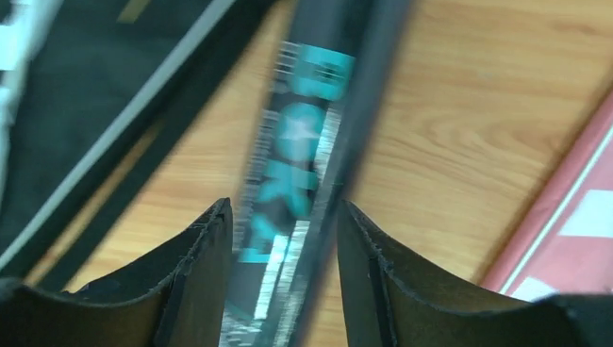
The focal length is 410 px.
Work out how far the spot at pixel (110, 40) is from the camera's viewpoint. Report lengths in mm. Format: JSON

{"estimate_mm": 247}

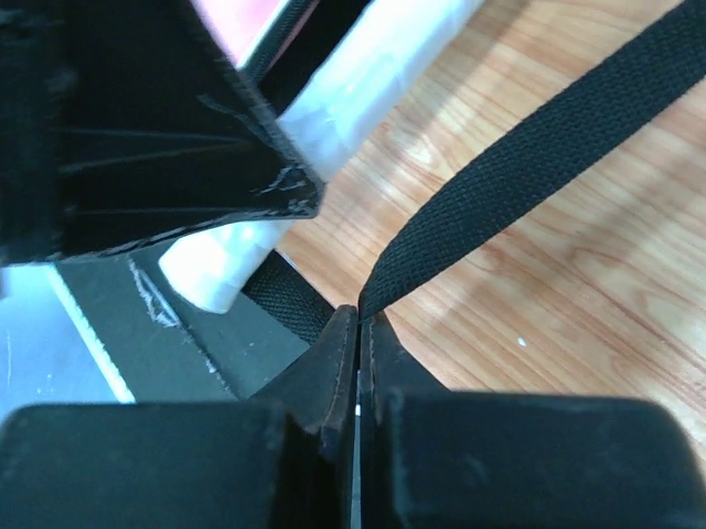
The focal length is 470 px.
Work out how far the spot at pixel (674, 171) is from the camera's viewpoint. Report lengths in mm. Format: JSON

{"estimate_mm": 144}

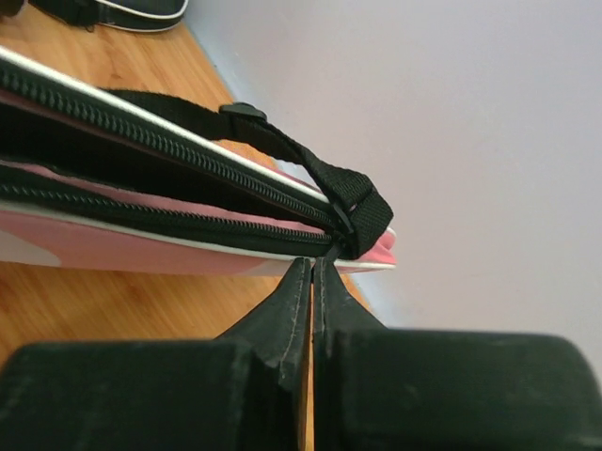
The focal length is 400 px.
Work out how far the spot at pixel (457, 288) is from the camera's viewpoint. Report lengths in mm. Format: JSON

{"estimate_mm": 482}

